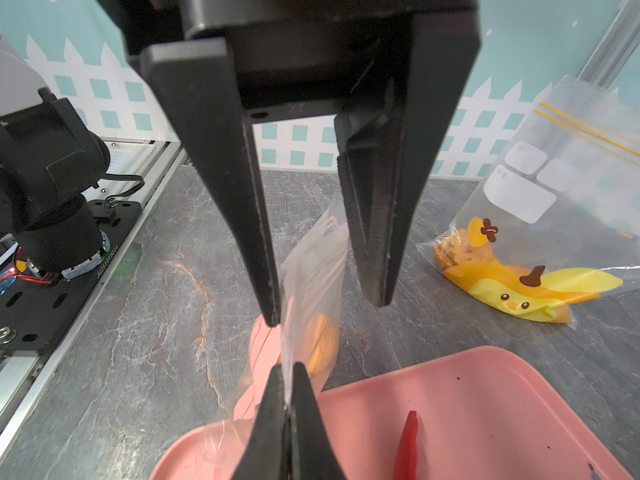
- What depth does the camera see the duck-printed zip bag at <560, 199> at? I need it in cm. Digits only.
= 25.4
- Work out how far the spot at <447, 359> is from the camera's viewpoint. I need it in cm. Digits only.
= 24.5
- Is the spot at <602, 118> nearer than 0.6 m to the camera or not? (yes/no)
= yes
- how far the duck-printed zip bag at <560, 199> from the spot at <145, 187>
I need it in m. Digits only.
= 0.487
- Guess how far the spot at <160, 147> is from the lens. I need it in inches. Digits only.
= 18.7
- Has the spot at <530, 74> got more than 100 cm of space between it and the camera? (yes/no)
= no
